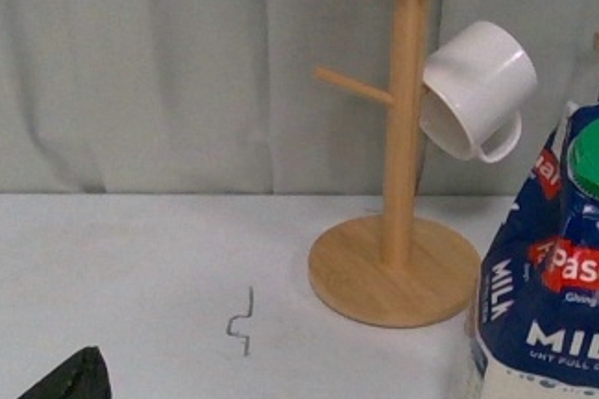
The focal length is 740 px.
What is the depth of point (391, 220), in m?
0.514
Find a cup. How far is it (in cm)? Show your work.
Position in the image: (479, 78)
Edges: (454, 155), (497, 27)
Size in pixels = sqrt((497 - 454)^2 + (155 - 27)^2) = 135 px
Real size: about 9.1 cm
Distance from the camera = focal length * real size / size in pixels = 740 * 9.1 / 135 = 49.9 cm
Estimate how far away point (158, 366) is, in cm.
46.7
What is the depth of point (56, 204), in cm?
63.9
